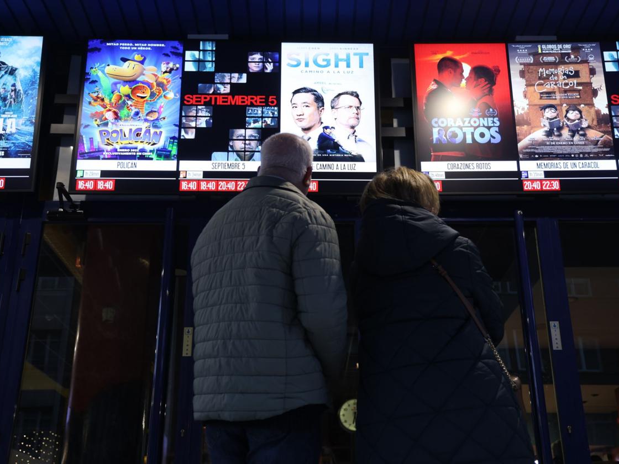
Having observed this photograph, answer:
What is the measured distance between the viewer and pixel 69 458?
3787 mm

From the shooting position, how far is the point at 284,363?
1.95 meters

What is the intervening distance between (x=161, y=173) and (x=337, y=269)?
88.6 inches

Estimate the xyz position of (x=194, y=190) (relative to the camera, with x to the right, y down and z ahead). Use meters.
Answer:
(-0.68, -0.24, 4.00)

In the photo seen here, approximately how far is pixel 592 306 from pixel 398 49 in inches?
82.5

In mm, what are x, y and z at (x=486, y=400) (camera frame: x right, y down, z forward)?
(495, 472, 1893)

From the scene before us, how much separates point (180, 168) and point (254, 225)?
2049mm

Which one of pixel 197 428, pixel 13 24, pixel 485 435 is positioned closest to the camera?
pixel 485 435

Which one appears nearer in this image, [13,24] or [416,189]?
[416,189]

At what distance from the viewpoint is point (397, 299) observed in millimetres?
2067

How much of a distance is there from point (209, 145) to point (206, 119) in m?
0.18

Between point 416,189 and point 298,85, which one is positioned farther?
point 298,85

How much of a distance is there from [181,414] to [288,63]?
7.35ft

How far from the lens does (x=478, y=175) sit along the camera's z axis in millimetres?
4034

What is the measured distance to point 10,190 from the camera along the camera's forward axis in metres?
4.01

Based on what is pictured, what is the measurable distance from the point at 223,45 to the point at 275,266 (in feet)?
8.86

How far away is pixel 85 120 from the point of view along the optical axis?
13.6 feet

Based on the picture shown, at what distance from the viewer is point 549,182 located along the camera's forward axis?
402 cm

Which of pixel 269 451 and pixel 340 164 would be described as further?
pixel 340 164

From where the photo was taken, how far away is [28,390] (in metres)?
3.86

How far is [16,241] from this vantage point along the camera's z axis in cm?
411

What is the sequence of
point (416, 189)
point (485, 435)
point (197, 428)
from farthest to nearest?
1. point (197, 428)
2. point (416, 189)
3. point (485, 435)

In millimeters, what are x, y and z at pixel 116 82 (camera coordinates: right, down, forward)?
(-1211, -944, 4274)
